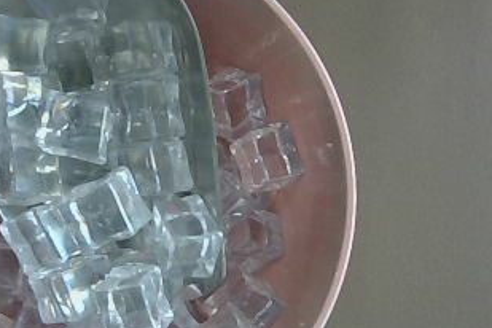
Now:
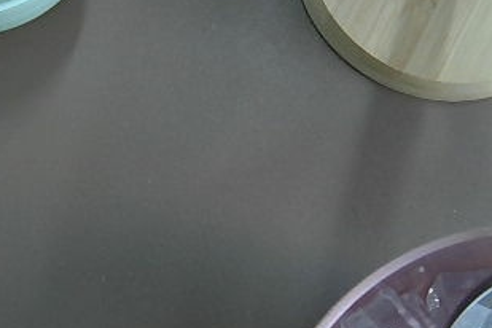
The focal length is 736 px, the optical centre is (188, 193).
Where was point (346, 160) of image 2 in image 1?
out of view
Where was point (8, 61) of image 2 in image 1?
out of view
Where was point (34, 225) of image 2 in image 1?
out of view
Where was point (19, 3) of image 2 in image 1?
out of view
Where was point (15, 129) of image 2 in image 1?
out of view
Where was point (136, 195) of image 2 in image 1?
out of view
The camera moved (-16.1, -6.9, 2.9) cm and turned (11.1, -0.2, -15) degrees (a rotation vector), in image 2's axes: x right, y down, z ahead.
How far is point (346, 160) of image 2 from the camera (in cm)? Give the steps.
Match in image 1: out of view, so can't triangulate
Estimated depth ≈ 36.0 cm
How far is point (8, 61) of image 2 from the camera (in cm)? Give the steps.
Match in image 1: out of view, so can't triangulate
Estimated depth ≈ 36.4 cm
